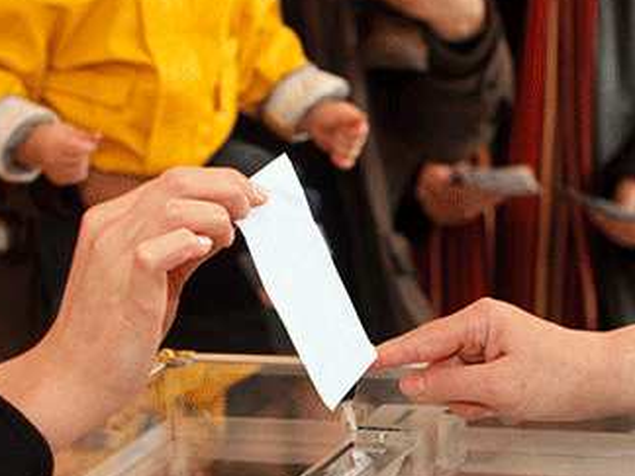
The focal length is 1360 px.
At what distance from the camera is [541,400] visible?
1.05 m

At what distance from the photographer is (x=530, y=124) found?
221 centimetres

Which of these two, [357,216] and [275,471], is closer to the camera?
[275,471]

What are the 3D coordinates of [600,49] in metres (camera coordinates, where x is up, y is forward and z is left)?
(0.30, 2.20, -0.46)

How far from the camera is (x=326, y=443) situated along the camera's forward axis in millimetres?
1048

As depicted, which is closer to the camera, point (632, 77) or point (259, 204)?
point (259, 204)

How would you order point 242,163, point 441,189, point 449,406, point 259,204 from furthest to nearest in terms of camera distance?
1. point 441,189
2. point 242,163
3. point 449,406
4. point 259,204

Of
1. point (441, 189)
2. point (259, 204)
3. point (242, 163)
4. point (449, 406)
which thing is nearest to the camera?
point (259, 204)

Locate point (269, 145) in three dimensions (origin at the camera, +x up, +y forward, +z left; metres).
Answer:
(0.10, 1.55, 0.05)

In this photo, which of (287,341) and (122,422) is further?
(287,341)

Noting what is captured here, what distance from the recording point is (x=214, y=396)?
1.15 m

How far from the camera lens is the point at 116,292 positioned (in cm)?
85

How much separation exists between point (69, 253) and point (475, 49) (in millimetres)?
569

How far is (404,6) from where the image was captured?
1.59 m

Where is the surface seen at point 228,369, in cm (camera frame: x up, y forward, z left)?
(-12, 122, 8)

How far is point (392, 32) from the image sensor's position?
1.60 meters

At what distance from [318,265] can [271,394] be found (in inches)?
10.9

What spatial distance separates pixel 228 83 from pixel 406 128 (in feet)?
1.22

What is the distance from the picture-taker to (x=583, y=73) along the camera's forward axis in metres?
2.17

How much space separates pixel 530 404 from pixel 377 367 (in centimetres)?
13

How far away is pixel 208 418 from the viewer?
1109 mm

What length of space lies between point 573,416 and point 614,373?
47 millimetres

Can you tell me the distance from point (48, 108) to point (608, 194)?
114 cm
